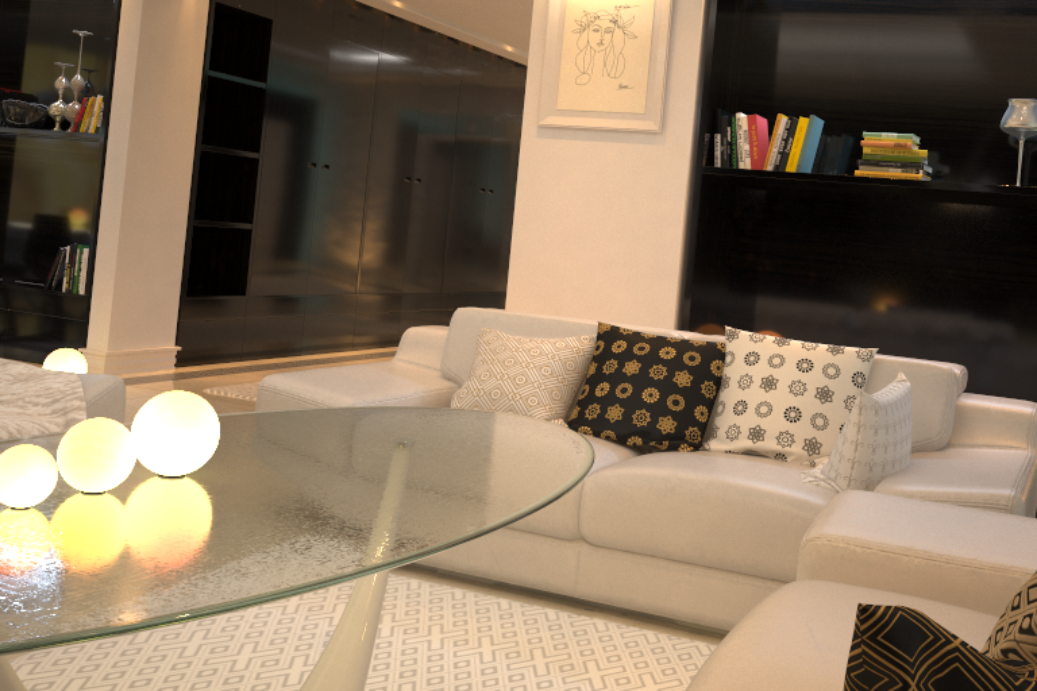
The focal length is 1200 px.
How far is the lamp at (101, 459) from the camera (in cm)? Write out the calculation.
Endpoints: (56, 456), (136, 456)
Actual size ≈ 12.6 cm
Size in the image = 136 - 56 = 80 px
Distance from the camera = focal length × actual size / size in the image = 1200 × 12.6 / 80 = 189.0 cm
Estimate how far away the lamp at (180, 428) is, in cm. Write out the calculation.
Endpoints: (130, 433), (219, 433)
Actual size ≈ 15.3 cm
Size in the image = 219 - 130 = 89 px
Distance from the camera = focal length × actual size / size in the image = 1200 × 15.3 / 89 = 206.3 cm
